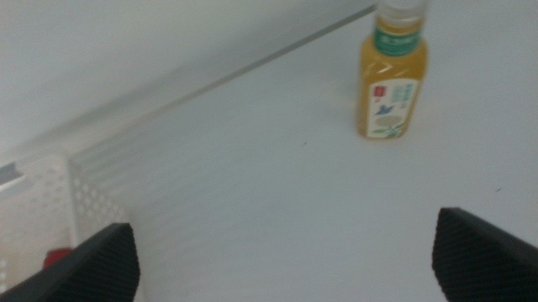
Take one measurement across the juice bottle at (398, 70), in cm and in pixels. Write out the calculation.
Actual span ≈ 5.9 cm
Edges: (360, 69), (425, 71)
Span in the image = √((425 − 360)² + (71 − 69)²) = 65 px
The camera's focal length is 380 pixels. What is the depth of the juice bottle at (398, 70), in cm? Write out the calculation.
Depth = focal length × actual span ÷ span in the image = 380 × 5.9 ÷ 65 = 34.5 cm
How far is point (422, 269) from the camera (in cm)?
40.2
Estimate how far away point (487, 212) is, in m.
0.41
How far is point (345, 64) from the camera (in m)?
0.53
